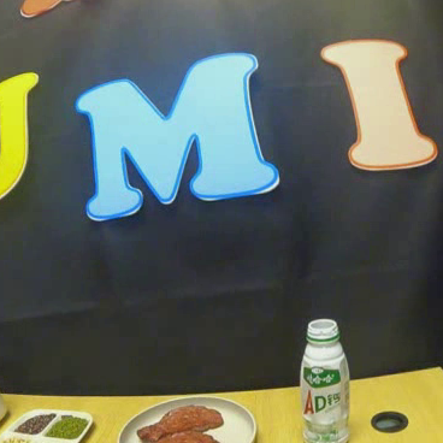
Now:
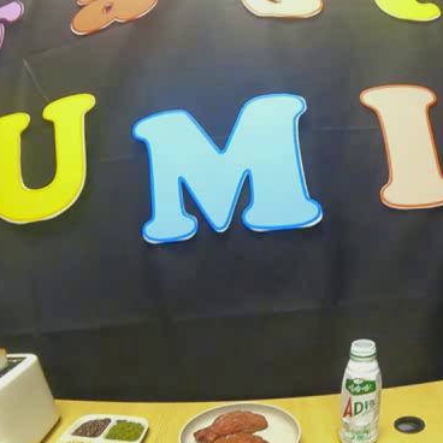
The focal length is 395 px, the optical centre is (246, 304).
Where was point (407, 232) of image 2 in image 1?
[381, 198]
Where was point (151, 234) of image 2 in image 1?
[94, 211]
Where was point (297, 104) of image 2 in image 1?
[248, 62]
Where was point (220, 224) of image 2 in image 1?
[167, 195]
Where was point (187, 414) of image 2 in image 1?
[135, 410]
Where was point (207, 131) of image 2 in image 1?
[151, 98]
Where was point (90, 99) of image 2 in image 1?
[34, 77]
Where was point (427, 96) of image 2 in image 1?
[397, 51]
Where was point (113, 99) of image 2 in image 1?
[58, 75]
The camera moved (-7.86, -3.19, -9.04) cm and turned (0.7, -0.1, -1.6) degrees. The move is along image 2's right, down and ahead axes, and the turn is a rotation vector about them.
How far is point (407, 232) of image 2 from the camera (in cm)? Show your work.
Same point in image 1: (381, 198)
Lens distortion: too large to triangulate
Depth ~ 70.7 cm
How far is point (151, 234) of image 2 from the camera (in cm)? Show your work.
Same point in image 1: (94, 211)
Lens distortion: too large to triangulate
Depth ~ 73.4 cm
